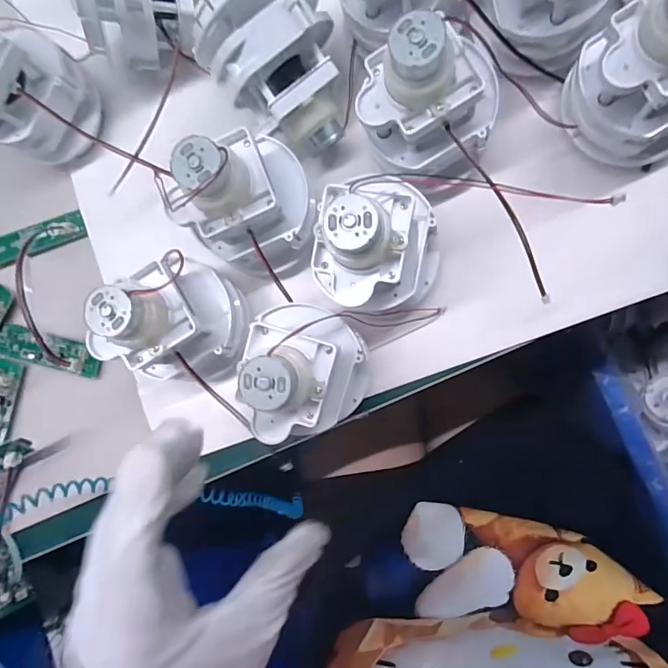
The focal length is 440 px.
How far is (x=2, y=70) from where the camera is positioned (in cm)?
26.0

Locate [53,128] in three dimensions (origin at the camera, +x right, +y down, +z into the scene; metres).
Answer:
(-0.170, -0.125, 0.290)

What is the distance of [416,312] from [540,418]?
1.013ft

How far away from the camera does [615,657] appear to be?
18.0 centimetres

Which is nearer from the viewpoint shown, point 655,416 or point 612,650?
point 612,650

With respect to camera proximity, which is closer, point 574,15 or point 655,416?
point 574,15

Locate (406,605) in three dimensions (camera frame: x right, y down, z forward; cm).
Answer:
(4.9, 18.1, 27.8)

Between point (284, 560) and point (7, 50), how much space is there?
0.301 metres

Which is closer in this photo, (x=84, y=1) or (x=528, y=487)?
(x=84, y=1)

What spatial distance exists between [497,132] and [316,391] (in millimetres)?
181

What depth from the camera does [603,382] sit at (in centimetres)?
38.7

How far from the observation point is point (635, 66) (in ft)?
0.604

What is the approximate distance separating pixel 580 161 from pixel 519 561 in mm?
248

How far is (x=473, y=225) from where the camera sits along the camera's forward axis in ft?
0.842

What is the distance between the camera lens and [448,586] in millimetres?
280

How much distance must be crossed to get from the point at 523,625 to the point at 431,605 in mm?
64

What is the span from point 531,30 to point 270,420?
23.4 centimetres

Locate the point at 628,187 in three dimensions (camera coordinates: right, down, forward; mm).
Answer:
(168, -83, 239)

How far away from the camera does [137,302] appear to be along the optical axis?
0.692 ft

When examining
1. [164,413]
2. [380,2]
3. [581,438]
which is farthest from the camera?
[581,438]

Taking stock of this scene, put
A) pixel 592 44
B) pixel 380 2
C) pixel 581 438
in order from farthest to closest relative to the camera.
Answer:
1. pixel 581 438
2. pixel 380 2
3. pixel 592 44

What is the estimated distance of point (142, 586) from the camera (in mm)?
152

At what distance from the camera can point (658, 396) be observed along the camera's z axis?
478 mm
